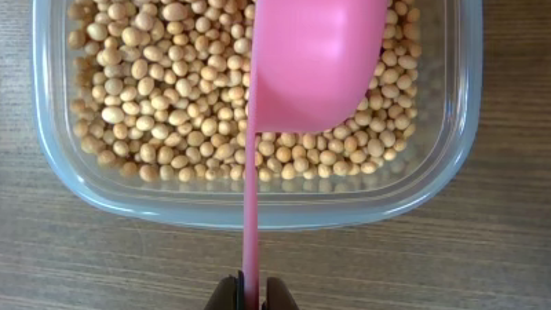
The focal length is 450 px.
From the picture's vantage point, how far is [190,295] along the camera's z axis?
24.3 centimetres

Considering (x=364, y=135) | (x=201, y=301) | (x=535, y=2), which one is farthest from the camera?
(x=201, y=301)

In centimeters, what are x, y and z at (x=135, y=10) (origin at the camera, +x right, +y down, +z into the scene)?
(-5.7, -5.9, 17.5)

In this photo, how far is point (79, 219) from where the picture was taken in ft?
0.799

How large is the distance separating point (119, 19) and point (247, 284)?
0.130 metres

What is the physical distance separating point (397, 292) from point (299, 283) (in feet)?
0.163

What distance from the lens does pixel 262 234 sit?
236 mm

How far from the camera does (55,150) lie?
16.3 cm

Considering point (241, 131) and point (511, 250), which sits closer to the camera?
point (241, 131)

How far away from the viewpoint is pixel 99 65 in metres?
0.175

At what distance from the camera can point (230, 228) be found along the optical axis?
0.166 metres

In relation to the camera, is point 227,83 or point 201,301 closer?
point 227,83

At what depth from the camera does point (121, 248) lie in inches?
9.57

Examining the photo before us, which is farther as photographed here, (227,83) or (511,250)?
(511,250)

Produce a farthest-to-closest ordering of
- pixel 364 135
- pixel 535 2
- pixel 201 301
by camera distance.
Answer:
pixel 201 301 > pixel 535 2 > pixel 364 135

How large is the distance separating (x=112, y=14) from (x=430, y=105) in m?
0.127

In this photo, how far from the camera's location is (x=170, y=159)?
7.19 inches

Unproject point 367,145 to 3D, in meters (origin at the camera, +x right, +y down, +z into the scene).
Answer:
(0.038, -0.004, 0.187)

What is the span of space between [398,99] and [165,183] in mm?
101

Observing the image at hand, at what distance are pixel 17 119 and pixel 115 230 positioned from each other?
3.28 inches

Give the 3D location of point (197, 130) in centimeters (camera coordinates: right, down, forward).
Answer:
(-3.4, -1.1, 19.1)

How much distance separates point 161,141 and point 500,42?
16.5cm

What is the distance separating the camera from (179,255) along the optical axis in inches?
9.48
